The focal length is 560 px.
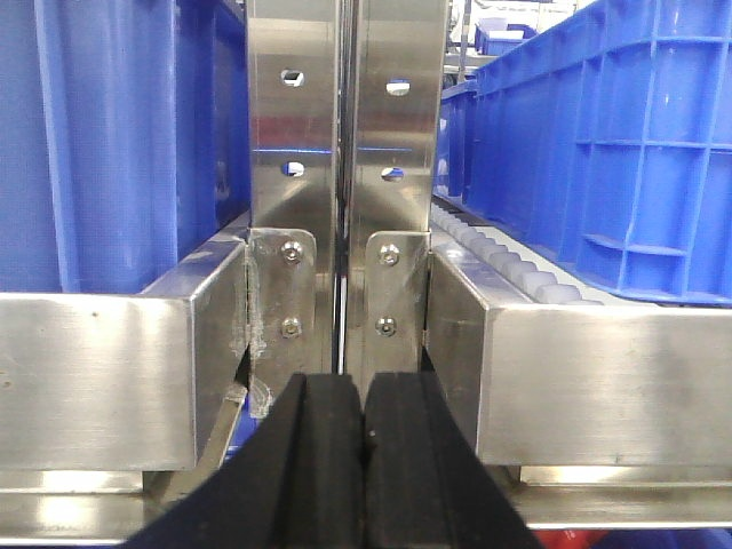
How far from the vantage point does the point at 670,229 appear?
28.8 centimetres

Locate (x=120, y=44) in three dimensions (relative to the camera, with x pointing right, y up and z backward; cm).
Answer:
(-9.2, 8.2, -22.3)

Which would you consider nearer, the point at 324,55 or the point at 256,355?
the point at 324,55

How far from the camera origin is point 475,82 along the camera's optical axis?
2.044ft

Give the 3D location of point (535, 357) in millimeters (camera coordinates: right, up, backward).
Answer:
(71, -41, -222)

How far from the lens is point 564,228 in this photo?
36.1 centimetres

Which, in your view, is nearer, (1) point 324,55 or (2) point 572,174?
(1) point 324,55

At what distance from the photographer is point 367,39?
0.958 feet

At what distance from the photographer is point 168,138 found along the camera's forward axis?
25.8 centimetres

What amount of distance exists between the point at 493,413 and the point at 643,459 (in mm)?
64

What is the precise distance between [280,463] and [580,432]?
0.185 meters

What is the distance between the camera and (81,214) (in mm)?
232

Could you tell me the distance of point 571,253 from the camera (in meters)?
0.353

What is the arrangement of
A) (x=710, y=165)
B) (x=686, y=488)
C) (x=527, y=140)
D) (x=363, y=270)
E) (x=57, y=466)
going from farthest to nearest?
(x=527, y=140) > (x=363, y=270) > (x=710, y=165) > (x=686, y=488) > (x=57, y=466)

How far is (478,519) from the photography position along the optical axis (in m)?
0.067

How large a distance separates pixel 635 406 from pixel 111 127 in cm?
23.7

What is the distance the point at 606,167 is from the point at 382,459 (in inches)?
10.99

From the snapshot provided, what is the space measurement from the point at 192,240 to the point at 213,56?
108 millimetres

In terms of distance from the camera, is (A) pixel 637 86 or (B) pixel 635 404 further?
(A) pixel 637 86

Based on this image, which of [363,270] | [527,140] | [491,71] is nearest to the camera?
[363,270]

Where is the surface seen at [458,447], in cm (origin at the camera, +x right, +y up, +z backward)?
(1.5, -2.9, -8.3)

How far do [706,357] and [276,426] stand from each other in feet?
0.659

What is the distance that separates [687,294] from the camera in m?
0.295
